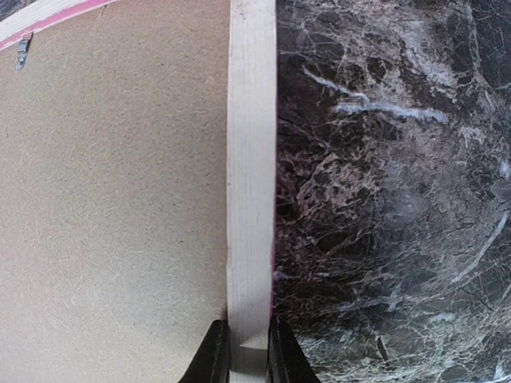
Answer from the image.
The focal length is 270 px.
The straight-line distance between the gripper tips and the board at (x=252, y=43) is 106 mm.
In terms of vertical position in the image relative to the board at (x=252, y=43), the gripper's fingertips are further down.
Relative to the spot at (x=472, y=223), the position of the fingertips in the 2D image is lower.
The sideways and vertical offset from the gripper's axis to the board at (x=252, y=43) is 1 mm to the right and 97 mm up.
